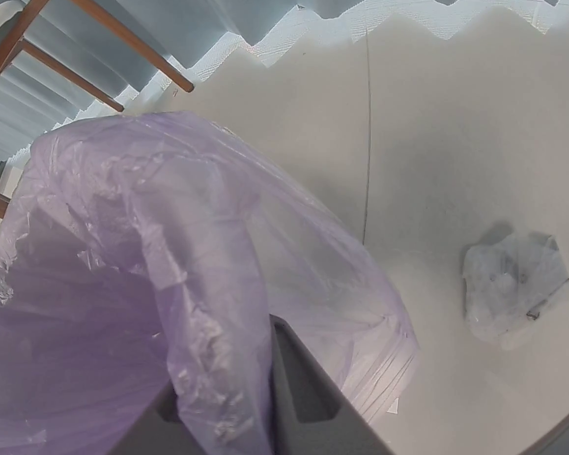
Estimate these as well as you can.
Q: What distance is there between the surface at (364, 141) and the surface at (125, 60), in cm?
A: 62.6 cm.
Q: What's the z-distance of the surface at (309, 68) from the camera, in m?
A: 0.394 m.
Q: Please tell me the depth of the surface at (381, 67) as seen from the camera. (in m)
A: 0.344 m.
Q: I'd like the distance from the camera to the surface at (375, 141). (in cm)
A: 33.0 cm.
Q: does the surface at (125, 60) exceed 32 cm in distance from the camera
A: Yes.
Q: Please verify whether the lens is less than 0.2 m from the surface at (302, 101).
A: No.
